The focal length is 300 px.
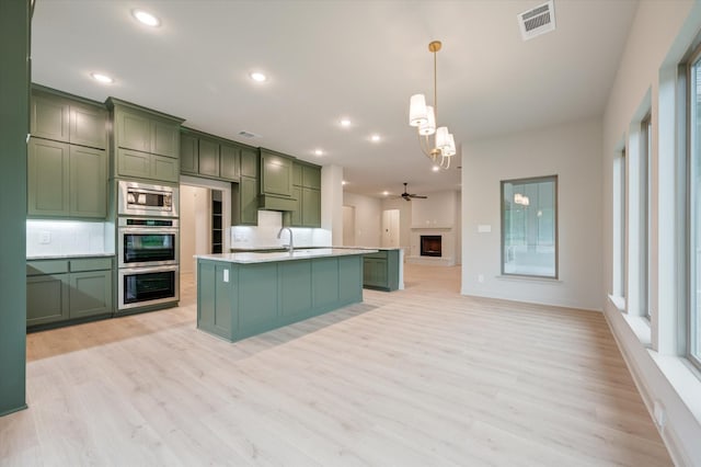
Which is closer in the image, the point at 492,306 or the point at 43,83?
the point at 43,83

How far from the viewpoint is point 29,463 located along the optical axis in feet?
4.83

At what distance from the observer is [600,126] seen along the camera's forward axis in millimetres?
4480

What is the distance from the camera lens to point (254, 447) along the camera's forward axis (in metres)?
1.59

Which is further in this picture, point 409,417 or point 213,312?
point 213,312

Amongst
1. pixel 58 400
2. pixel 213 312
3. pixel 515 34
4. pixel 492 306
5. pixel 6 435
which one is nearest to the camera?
pixel 6 435

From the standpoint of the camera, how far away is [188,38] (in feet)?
8.84

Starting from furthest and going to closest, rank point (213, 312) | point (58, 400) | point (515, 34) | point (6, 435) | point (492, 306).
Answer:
1. point (492, 306)
2. point (213, 312)
3. point (515, 34)
4. point (58, 400)
5. point (6, 435)

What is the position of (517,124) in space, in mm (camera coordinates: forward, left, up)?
(4746, -2673, 1744)

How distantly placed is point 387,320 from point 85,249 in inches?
167

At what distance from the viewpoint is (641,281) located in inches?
104

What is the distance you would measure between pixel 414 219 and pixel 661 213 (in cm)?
1058

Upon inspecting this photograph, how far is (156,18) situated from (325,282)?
3.36 metres

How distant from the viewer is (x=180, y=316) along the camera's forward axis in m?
4.14

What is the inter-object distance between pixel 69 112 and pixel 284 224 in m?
4.03

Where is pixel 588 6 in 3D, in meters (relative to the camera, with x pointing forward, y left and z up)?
(2.30, -1.85, 1.76)

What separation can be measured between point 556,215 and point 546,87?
2.19 meters

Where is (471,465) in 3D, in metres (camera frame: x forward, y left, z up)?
(1.47, -0.60, -1.15)

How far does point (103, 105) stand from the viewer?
4.05 metres

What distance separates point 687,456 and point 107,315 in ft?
17.8

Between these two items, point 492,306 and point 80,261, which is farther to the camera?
point 492,306

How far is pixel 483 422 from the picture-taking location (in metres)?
1.81

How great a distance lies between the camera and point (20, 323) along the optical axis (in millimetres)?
1885
